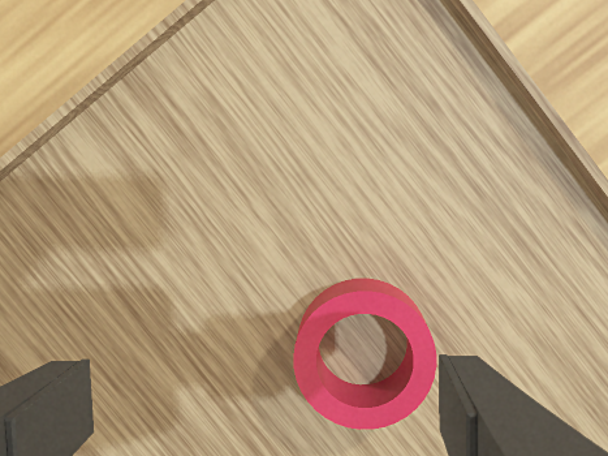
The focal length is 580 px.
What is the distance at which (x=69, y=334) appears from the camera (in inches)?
8.49

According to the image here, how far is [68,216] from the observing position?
21.0cm

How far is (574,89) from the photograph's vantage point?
19.5 centimetres

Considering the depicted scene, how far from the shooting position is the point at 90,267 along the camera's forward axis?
212 mm

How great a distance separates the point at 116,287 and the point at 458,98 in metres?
0.139

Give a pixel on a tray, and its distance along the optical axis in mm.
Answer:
(292, 196), 203 mm

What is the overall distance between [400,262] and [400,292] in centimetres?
1.1

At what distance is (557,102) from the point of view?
196mm

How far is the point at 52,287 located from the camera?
214 millimetres

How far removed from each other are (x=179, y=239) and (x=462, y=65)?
116mm

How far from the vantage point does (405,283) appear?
205 mm

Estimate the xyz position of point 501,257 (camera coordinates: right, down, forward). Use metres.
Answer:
(0.070, 0.010, 0.201)

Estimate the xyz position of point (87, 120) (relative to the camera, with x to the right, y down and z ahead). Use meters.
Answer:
(-0.076, -0.038, 0.204)

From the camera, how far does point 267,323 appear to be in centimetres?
21.0
